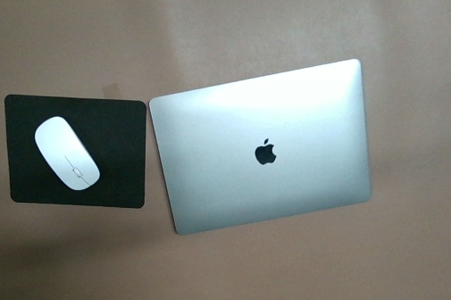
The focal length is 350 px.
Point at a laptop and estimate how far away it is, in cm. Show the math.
Location: (271, 146)
Endpoints: (163, 168), (365, 129)
Size in pixels = √((365 − 163)² + (168 − 129)²) = 206 px
True size ≈ 30.1 cm
Depth = focal length × true size ÷ size in pixels = 350 × 30.1 ÷ 206 = 51.1 cm
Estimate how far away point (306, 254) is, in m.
0.551
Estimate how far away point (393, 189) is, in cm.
52.7
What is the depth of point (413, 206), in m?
0.533
